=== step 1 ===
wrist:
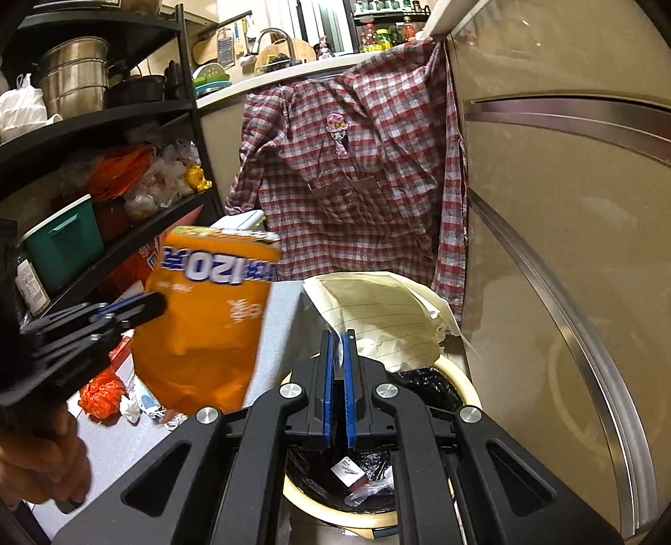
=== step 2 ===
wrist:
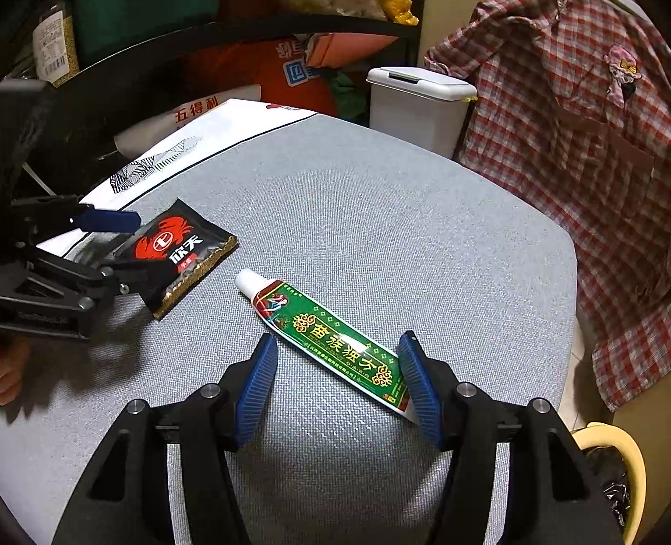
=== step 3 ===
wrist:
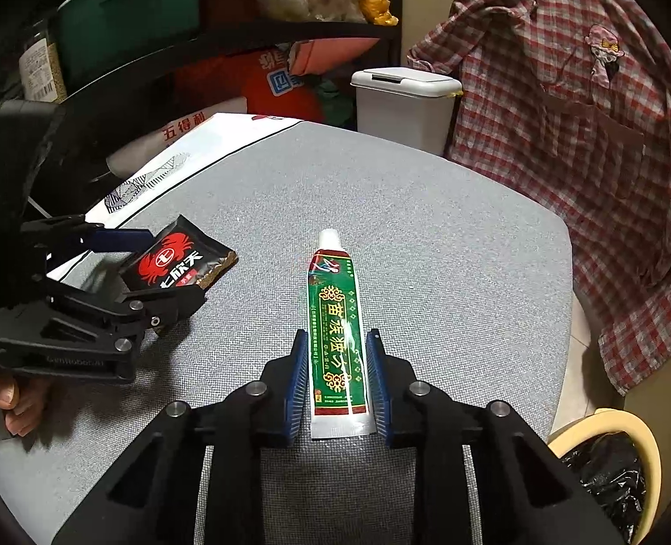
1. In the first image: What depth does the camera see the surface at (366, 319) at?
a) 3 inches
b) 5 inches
b) 5 inches
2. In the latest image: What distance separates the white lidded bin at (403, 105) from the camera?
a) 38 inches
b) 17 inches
b) 17 inches
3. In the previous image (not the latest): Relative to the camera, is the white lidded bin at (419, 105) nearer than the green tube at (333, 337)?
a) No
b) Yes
a) No
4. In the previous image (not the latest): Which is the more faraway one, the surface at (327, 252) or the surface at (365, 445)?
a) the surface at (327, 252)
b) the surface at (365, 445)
a) the surface at (327, 252)
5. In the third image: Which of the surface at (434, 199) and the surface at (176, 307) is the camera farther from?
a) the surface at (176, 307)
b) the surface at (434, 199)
b) the surface at (434, 199)
